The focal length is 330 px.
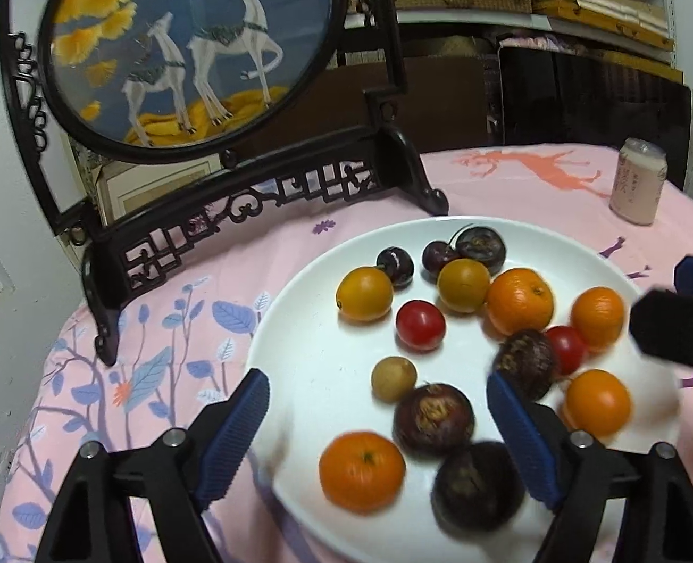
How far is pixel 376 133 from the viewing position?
334 mm

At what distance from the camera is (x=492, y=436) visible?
0.144 metres

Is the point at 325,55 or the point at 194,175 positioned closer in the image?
the point at 325,55

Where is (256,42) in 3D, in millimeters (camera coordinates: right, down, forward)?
(-89, -219, 236)

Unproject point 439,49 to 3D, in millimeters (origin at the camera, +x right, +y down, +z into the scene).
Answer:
(288, -772, 850)

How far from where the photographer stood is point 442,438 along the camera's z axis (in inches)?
5.09

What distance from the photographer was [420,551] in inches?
3.78

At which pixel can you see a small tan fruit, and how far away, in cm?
[393,379], 16.1 cm

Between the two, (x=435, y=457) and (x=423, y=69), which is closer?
(x=435, y=457)

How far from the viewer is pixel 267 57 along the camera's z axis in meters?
0.249

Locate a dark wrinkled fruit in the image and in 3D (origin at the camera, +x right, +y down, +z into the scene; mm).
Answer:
[432,419], at (38, 63, 136)

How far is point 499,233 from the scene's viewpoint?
0.799ft

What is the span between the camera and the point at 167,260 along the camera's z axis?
31.5 centimetres

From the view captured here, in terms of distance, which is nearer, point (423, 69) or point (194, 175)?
point (423, 69)

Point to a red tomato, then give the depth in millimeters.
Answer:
(419,324), 184 millimeters

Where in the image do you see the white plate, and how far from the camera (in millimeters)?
(301, 340), 207 millimeters

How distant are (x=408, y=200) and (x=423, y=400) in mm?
270

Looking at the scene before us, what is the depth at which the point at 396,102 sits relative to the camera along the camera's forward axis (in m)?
0.324

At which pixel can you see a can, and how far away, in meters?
(637, 183), 0.236 meters

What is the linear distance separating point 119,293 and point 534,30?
132.8 cm

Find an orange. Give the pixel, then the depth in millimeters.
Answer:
[361, 470], 116 millimeters

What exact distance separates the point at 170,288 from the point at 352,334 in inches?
8.24

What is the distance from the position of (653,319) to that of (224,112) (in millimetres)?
326
